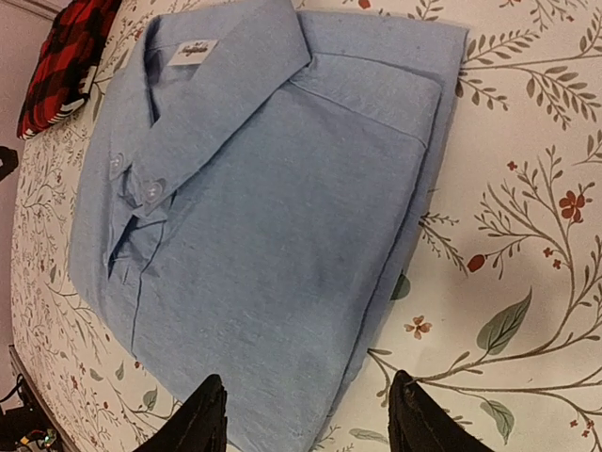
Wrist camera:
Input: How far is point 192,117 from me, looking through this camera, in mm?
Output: 164 millimetres.
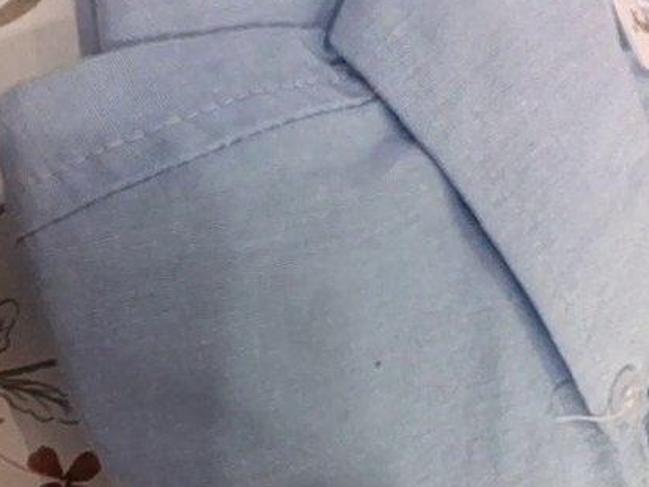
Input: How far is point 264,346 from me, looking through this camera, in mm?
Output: 72 millimetres.
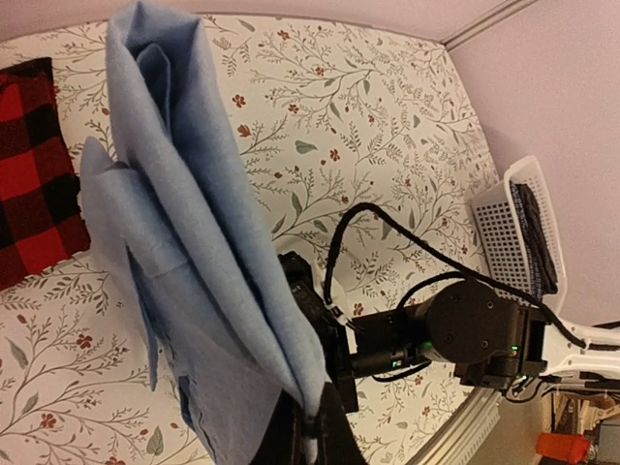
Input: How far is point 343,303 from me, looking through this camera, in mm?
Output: 391 millimetres.
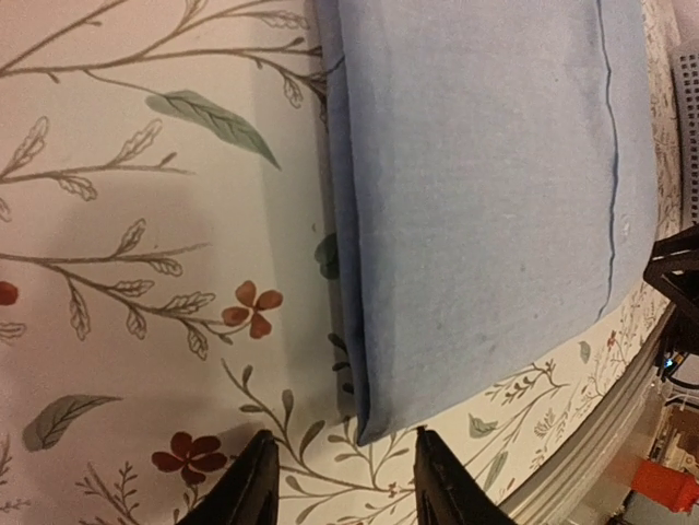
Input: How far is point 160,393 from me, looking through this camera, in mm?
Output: 80 millimetres.
